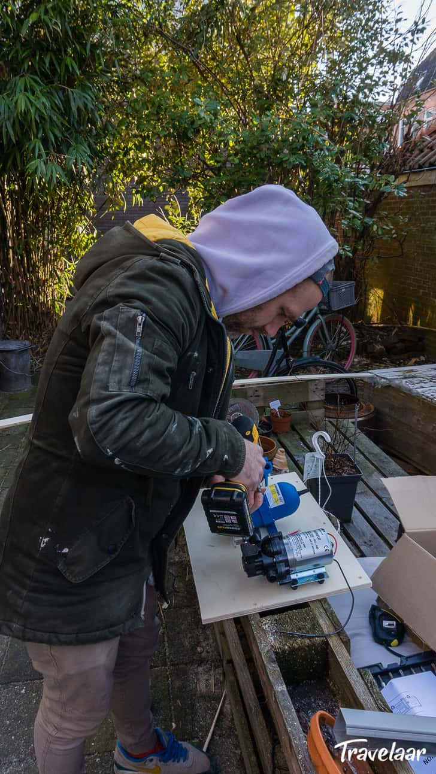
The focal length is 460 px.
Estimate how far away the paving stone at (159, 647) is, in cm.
204.1
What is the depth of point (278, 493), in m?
1.696
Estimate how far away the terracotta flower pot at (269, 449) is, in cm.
287.3
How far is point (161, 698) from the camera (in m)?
1.847
